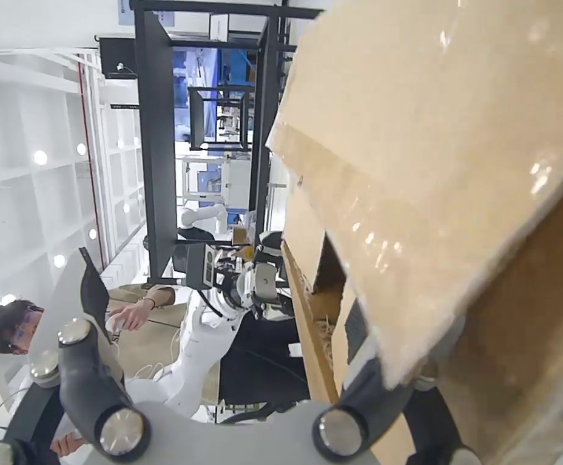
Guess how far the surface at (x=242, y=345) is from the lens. 100.9 centimetres, roughly.
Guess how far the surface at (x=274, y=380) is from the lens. 96.8 centimetres, roughly.
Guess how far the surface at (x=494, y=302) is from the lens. 10.7 centimetres, roughly.
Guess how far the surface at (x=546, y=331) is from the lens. 9.0 centimetres, roughly.
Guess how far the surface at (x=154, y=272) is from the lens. 82.8 centimetres, roughly.
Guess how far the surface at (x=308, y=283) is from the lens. 29.7 centimetres, roughly.
